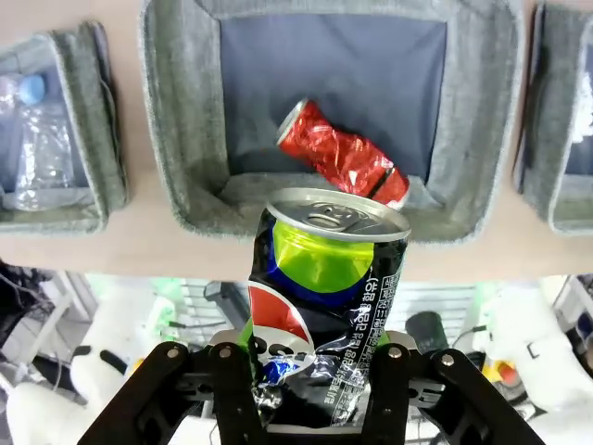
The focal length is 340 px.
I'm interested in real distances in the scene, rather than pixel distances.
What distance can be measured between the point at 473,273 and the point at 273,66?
359 millimetres

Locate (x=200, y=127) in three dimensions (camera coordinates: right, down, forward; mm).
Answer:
(-89, -101, 316)

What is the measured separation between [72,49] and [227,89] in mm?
158

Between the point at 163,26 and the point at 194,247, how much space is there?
0.849 feet

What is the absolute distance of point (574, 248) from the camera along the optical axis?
37.8 cm

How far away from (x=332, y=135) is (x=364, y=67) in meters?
0.084

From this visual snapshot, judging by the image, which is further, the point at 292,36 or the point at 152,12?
the point at 292,36

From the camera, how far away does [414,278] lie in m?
0.417

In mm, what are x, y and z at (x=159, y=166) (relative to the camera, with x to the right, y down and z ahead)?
(-111, -54, 269)

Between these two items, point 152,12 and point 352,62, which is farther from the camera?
point 352,62

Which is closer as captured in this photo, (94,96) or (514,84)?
(514,84)

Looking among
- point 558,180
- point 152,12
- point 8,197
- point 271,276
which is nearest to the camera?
point 271,276

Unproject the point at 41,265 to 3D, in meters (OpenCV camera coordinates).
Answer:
(-0.375, 0.054, 0.406)

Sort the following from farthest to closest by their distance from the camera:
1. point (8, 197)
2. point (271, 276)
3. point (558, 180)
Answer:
point (8, 197) > point (558, 180) > point (271, 276)

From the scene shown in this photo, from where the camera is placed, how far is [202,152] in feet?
1.074

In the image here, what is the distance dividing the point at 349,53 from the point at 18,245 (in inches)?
20.11

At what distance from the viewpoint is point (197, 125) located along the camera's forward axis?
314mm

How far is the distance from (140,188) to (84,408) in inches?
14.20

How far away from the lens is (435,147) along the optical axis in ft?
1.072

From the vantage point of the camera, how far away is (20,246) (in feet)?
1.264

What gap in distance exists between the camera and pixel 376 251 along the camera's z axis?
0.382ft

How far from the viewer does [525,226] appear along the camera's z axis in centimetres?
36.2

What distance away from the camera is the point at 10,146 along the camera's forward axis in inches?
10.99
